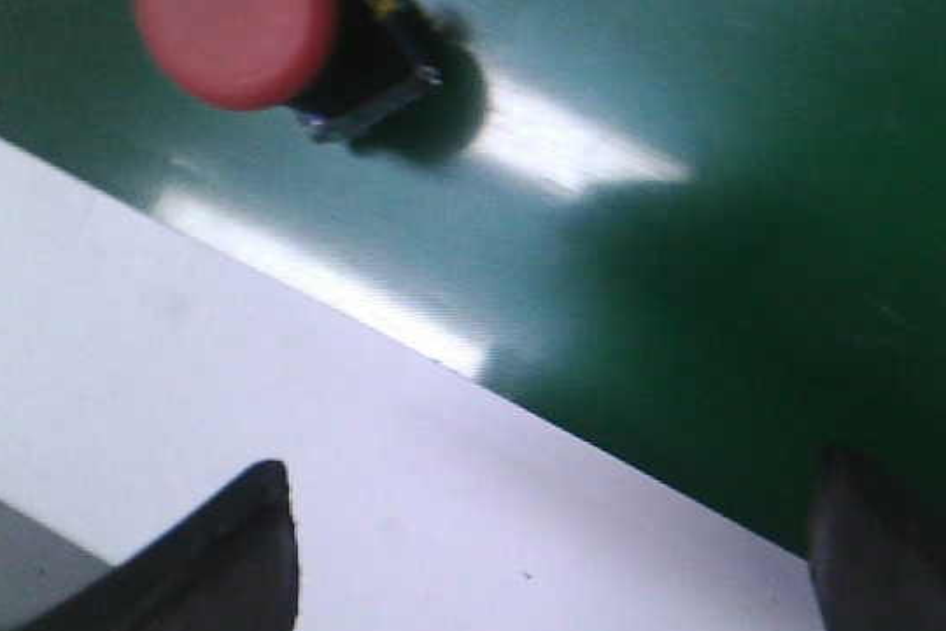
Is the gripper pointing at the red button near (235, 4) tightly enough, meaning within 4 centimetres? Return a boolean.
Answer:
false
Ignoring left-right and up-down, how far ahead of the fingers along the approach axis is the red button near (235, 4)? No need to be exact. Say it as you would aloud.
Answer:
five centimetres
